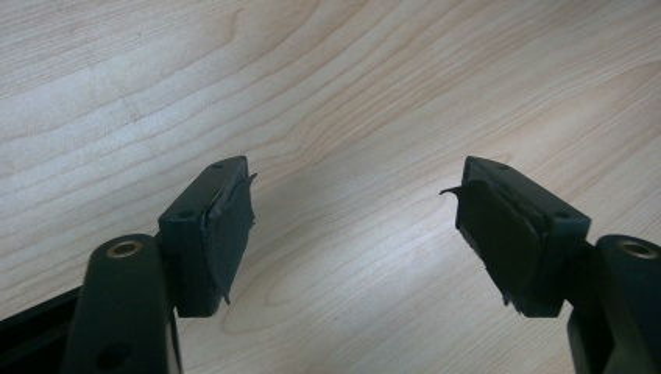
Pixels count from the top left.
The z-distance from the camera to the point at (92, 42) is 14.9 centimeters.
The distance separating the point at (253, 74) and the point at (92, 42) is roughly 7.0 centimeters.
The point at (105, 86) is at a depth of 14.8 centimeters.
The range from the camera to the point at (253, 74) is 16.4 centimeters.
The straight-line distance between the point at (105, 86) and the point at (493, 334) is 22.2 centimeters.
